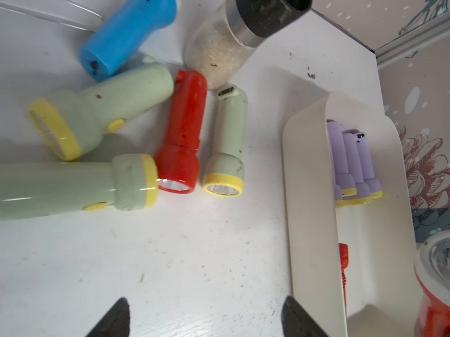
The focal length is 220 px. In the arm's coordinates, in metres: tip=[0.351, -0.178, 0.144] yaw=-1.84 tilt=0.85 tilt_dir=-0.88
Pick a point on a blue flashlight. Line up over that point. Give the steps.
Blue flashlight: at (128, 31)
Where the gripper would land: (128, 265)
Gap right in the image ≈ -0.024 m
Gap up in the image ≈ 0.192 m
Image right, in the arm's axes = (cos(yaw), sin(yaw)) = (cos(-1.84), sin(-1.84)) = (-0.266, -0.964)
Image up, in the arm's axes = (-sin(yaw), cos(yaw)) = (0.964, -0.266)
Move = gap right * image right + gap up * image up = -0.024 * (-0.266, -0.964) + 0.192 * (0.964, -0.266) = (0.191, -0.028) m
Target = tip + move = (0.351, -0.178) + (0.191, -0.028) = (0.542, -0.206) m
Distance to move = sqrt(0.191^2 + (-0.028)^2) = 0.193 m
Lined up before the move (within 0.02 m)? 0.193 >= 0.02, so no
